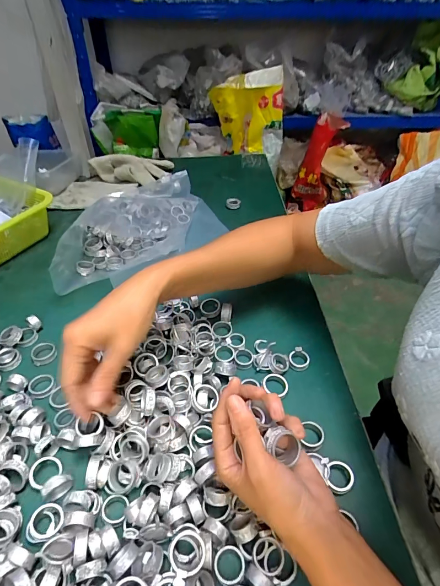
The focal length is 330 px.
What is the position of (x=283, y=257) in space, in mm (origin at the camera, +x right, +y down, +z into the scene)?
(74, -42, 387)

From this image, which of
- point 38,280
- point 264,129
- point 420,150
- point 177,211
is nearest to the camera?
point 38,280

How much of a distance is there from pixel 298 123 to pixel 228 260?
1668 mm

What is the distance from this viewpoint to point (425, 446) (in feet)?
0.777

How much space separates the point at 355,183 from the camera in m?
1.804

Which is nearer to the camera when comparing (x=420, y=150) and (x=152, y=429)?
(x=152, y=429)

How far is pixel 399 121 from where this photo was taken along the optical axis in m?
1.769

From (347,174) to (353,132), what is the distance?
258 millimetres

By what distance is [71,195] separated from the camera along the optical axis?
699 mm

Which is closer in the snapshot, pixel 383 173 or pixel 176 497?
pixel 176 497

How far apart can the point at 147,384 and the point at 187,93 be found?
185.1cm

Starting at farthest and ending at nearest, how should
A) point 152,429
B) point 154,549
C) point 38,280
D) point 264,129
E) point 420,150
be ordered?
point 420,150 → point 264,129 → point 38,280 → point 152,429 → point 154,549

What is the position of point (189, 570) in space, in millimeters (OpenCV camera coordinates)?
(-22, 199, 237)

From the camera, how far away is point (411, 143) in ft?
5.547

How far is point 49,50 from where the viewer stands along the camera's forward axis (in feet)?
2.097

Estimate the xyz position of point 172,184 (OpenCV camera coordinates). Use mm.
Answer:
(-102, -231, 707)

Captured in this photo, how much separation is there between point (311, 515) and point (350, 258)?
0.230m

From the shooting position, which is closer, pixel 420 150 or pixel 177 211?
pixel 177 211

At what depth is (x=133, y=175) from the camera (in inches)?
28.90

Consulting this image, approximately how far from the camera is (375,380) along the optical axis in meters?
1.316

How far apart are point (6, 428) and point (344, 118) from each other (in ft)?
6.120

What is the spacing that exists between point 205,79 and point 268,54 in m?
0.327

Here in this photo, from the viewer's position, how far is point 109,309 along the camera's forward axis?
0.922 feet
